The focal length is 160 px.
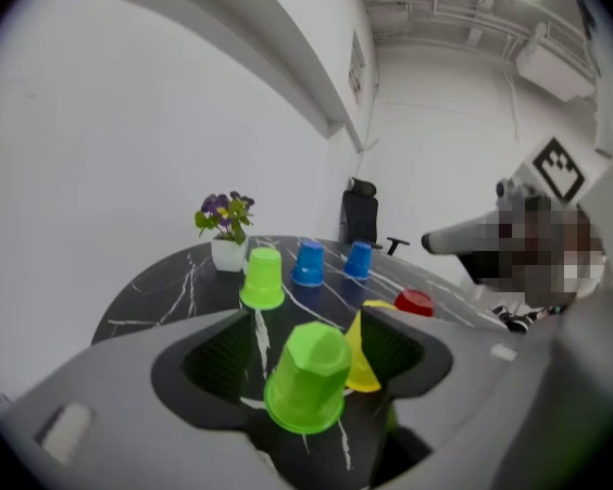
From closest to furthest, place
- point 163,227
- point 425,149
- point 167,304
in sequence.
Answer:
point 167,304
point 163,227
point 425,149

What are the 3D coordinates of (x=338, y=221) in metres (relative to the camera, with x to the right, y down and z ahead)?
(0.296, -0.219, 1.475)

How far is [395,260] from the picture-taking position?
1.904 feet

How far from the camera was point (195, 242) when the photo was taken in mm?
444

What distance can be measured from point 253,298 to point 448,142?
2114 mm

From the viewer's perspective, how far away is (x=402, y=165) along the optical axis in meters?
1.436

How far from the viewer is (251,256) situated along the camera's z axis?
0.233 metres

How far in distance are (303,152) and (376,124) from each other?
125.6 centimetres

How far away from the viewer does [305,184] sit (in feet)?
3.191

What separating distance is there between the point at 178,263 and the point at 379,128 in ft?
6.648

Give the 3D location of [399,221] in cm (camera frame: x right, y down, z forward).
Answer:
(98.2, -24.0, 157.7)

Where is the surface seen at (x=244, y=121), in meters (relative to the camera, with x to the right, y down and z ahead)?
(-0.218, -0.425, 0.452)

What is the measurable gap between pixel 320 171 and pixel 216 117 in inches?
32.81

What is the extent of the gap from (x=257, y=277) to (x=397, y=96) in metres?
2.239

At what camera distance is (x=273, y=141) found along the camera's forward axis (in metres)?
0.612

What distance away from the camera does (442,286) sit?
39.2 centimetres

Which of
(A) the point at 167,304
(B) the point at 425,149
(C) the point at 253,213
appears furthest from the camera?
(B) the point at 425,149

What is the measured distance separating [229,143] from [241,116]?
0.366ft

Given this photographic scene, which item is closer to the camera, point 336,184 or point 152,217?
point 152,217

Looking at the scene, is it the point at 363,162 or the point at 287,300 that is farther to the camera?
the point at 363,162

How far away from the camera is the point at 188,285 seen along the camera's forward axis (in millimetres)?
243

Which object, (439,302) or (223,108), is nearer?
(439,302)

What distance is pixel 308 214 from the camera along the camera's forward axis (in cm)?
111.6
